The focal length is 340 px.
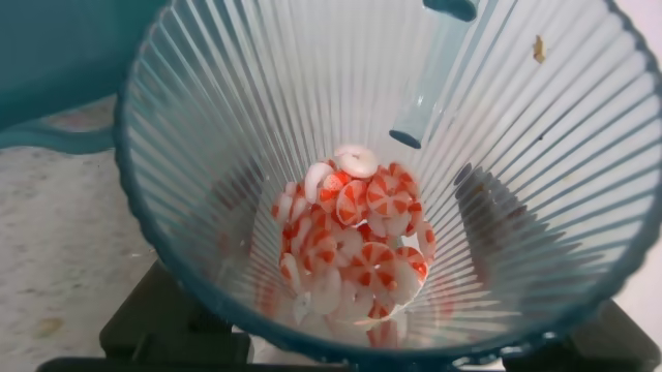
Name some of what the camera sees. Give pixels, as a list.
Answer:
- cup (207, 134)

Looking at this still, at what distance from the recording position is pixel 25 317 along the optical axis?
0.580ft

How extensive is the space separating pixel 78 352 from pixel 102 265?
50mm

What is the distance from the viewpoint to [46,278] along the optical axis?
0.185 metres

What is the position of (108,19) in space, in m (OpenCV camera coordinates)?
(-0.124, -0.096, 0.187)

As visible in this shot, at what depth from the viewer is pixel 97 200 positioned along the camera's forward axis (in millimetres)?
208

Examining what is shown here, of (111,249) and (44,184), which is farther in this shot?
(111,249)

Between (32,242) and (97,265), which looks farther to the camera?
(97,265)

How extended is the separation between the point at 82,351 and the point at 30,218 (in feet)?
0.271

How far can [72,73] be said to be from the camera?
0.611 feet

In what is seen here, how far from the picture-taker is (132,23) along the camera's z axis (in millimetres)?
191

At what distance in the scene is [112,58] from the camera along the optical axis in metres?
0.192

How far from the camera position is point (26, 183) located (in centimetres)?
18.1

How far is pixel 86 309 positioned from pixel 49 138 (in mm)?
102

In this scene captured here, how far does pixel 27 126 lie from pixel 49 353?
0.125 metres

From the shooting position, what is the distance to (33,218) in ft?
0.600

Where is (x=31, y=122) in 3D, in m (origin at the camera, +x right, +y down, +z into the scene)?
(-0.162, -0.037, 0.181)
